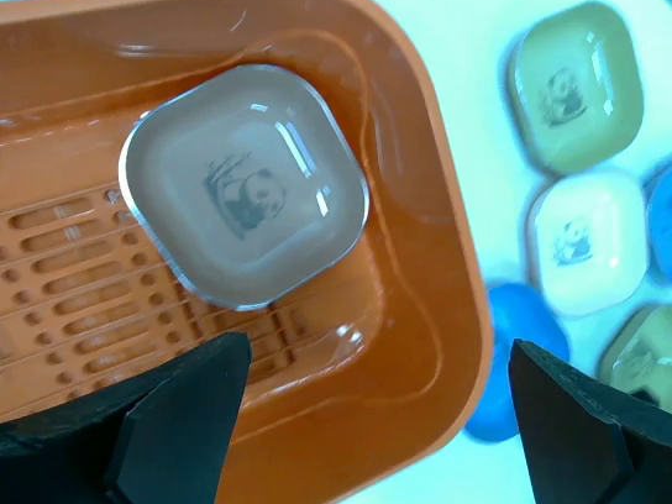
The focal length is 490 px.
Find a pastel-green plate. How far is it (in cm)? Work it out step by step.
Location: (575, 89)
Edge pixels: (551, 16), (603, 160)
Span in pixels = sqrt((603 - 551)^2 + (160 - 16)^2) = 153 px
True span: about 14.9 cm
Depth = focal length * true span / span in pixels = 490 * 14.9 / 153 = 47.7 cm
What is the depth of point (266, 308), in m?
0.39
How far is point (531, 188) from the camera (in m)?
0.49
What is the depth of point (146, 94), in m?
0.31
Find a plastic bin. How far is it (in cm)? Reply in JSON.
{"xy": [372, 362], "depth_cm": 40.1}
